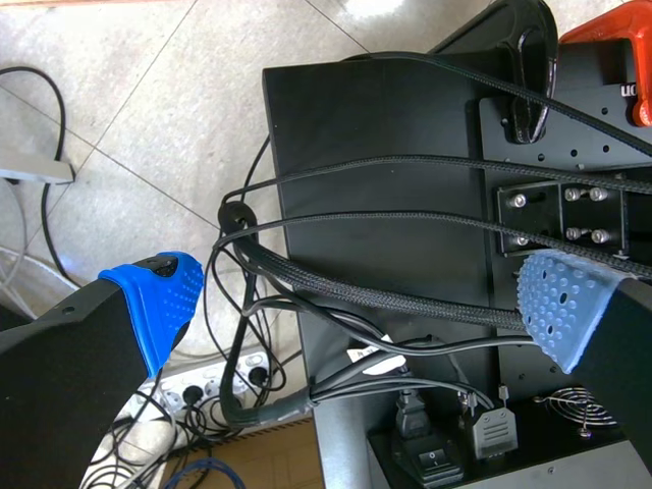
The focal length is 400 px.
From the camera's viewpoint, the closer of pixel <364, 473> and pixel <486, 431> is pixel <486, 431>.
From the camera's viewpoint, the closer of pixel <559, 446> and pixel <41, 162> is pixel <559, 446>.
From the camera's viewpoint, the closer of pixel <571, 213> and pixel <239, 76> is pixel <571, 213>.
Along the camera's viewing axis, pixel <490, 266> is 32.0 cm out.
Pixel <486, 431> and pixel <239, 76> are 83.5 cm apart.
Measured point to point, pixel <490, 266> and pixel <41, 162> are 84.6 cm apart.
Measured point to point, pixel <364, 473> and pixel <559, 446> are 15.1 cm apart.
